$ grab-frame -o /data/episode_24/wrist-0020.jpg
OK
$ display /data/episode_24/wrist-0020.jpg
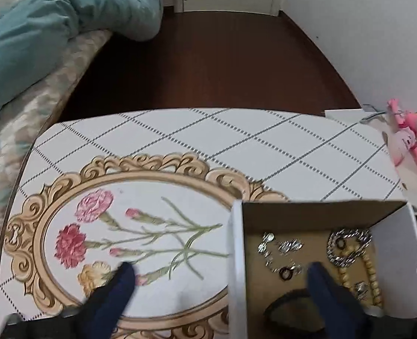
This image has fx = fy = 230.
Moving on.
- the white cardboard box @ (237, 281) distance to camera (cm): 13
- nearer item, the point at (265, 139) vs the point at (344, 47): point at (265, 139)
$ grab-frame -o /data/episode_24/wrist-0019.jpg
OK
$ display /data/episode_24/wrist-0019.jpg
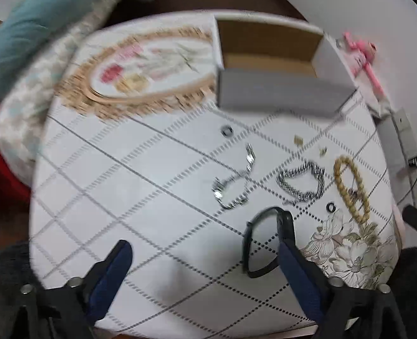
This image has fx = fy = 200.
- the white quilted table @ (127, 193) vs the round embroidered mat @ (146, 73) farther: round embroidered mat
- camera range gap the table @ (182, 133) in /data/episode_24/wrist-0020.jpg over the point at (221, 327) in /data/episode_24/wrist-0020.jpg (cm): 12
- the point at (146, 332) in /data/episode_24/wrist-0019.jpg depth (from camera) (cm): 16
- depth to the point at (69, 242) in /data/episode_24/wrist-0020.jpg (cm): 20
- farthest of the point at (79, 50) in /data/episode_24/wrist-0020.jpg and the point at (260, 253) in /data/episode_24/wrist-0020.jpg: point at (79, 50) in /data/episode_24/wrist-0020.jpg
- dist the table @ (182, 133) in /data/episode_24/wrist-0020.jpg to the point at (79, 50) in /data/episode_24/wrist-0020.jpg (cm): 45
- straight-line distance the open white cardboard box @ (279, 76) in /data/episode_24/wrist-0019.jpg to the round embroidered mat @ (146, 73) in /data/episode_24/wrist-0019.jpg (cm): 19
